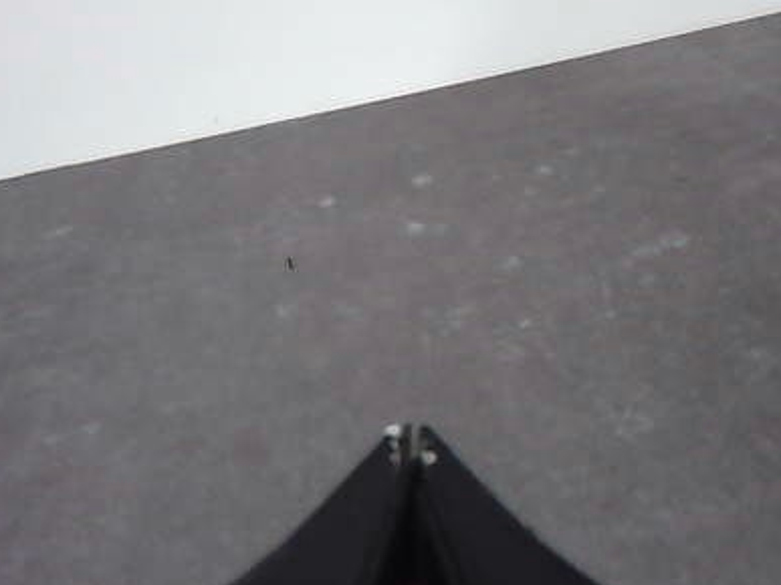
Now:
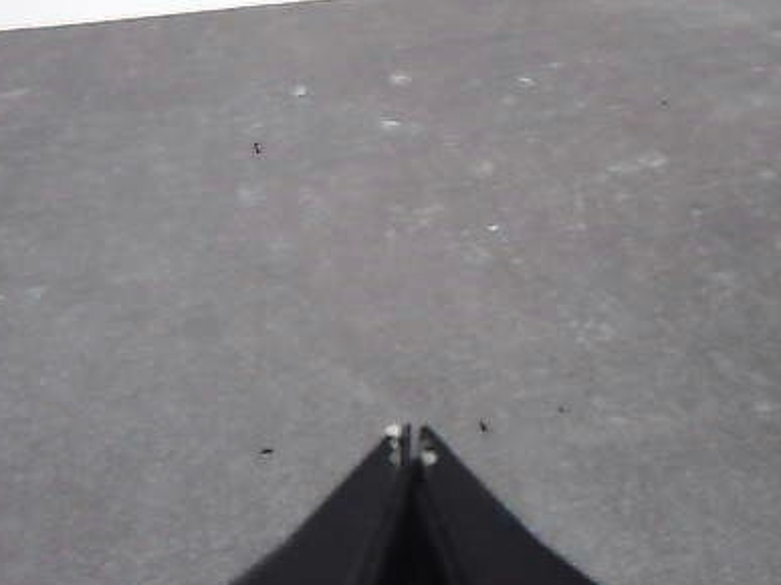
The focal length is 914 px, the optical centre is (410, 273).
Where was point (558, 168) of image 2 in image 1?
[582, 256]
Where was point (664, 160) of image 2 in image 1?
[687, 239]
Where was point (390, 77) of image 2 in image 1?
[413, 180]
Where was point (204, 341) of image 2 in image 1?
[253, 465]
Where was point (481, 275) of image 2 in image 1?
[516, 373]
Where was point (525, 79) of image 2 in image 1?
[544, 169]
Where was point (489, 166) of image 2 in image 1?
[515, 260]
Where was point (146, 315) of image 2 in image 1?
[196, 443]
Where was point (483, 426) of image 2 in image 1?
hidden
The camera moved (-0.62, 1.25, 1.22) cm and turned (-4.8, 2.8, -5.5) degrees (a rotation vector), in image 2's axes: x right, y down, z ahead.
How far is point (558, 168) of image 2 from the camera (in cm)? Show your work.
Same point in image 1: (582, 256)
Lens distortion: small
Without the rotation = (582, 256) rotated by (4.8, -2.8, 5.5) degrees = (541, 194)
Disparity in y = 194 - 168 = 26 px
Pixels from centre = 194 - 273 = -79 px
Depth = (focal length * move down - pixels from centre * move ahead) / disparity = (914 * 1.25 - (-79) * 1.22) / 26 = (1142.5 - (-96.38)) / 26 = 1238.88 / 26 = 47.6 cm
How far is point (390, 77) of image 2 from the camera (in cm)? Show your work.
Same point in image 1: (413, 180)
Lens distortion: small
Without the rotation = (413, 180) rotated by (4.8, -2.8, 5.5) degrees = (381, 100)
Disparity in y = 100 - 77 = 23 px
Pixels from centre = 100 - 273 = -173 px
Depth = (focal length * move down - pixels from centre * move ahead) / disparity = (914 * 1.25 - (-173) * 1.22) / 23 = (1142.5 - (-211.06)) / 23 = 1353.56 / 23 = 58.9 cm
